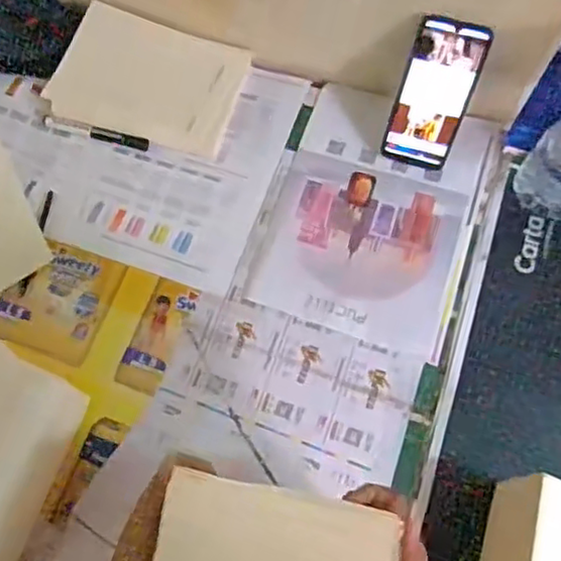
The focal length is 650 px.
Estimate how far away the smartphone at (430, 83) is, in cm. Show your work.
Edges: (460, 21), (412, 165)
True size parallel to the image plane: about 17.6 cm
Size in the image = sqrt((460 - 412)^2 + (165 - 21)^2) = 152 px
Depth = focal length * true size / size in the image = 650 * 17.6 / 152 = 75.3 cm
